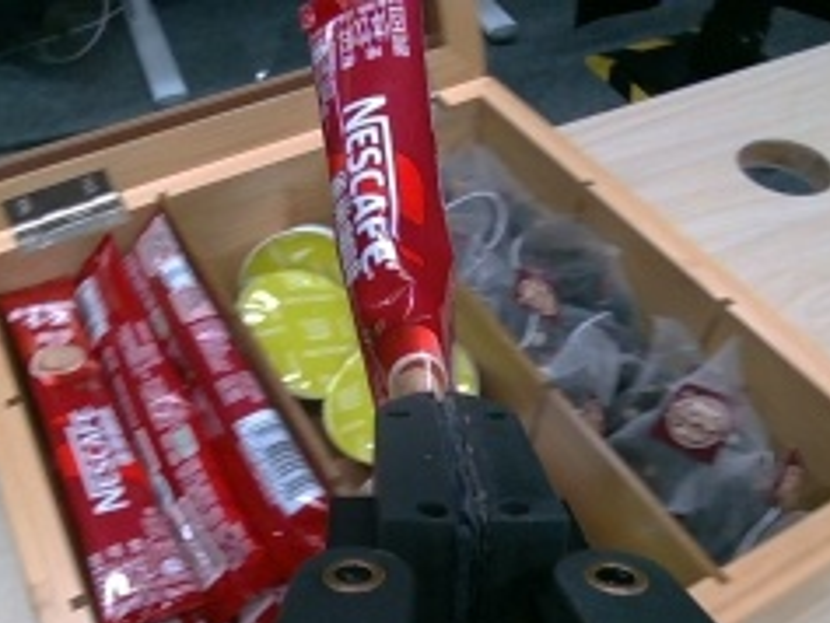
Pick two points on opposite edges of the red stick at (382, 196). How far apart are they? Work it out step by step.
Actual size ≈ 1.9 cm
Edges: (335, 202), (439, 189)
Size in pixels = √((439 − 335)² + (202 − 189)²) = 105 px
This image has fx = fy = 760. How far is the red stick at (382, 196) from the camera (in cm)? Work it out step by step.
Distance = focal length × actual size ÷ size in pixels = 760 × 1.9 ÷ 105 = 13.8 cm
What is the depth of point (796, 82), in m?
0.45
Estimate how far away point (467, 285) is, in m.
0.26
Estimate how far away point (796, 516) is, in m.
0.21
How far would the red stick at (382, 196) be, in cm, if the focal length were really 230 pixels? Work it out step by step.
Distance = focal length × actual size ÷ size in pixels = 230 × 1.9 ÷ 105 = 4.2 cm
